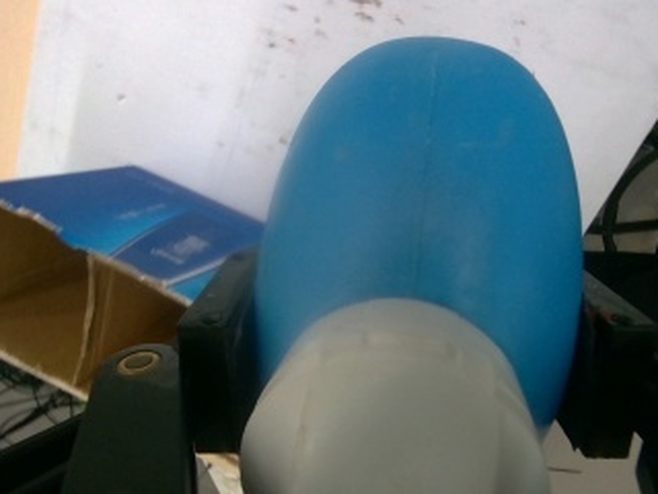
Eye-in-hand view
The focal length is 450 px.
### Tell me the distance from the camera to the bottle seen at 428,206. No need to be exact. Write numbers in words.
seven centimetres

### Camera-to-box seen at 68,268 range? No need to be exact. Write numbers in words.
thirty-nine centimetres

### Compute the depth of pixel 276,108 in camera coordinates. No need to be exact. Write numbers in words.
thirty-seven centimetres

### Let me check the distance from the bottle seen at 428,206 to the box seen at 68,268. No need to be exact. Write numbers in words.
forty centimetres

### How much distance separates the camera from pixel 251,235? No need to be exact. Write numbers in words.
thirty-six centimetres

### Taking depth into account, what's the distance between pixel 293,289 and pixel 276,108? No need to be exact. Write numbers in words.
thirty-two centimetres

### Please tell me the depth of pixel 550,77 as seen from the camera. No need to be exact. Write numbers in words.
thirty-two centimetres

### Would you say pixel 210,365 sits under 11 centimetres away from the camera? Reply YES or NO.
YES

